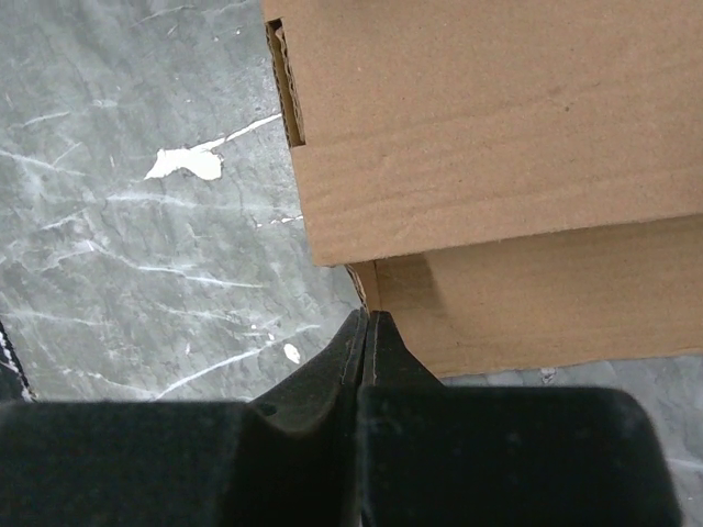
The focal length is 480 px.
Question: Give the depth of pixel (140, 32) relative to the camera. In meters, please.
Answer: Around 0.183 meters

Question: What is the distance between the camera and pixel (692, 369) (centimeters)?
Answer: Around 14.5 centimeters

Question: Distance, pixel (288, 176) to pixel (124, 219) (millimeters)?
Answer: Around 74 millimeters

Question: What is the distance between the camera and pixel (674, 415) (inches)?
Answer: Around 5.9 inches

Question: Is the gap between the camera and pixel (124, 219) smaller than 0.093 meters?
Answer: No

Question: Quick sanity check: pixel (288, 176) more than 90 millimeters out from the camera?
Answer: Yes

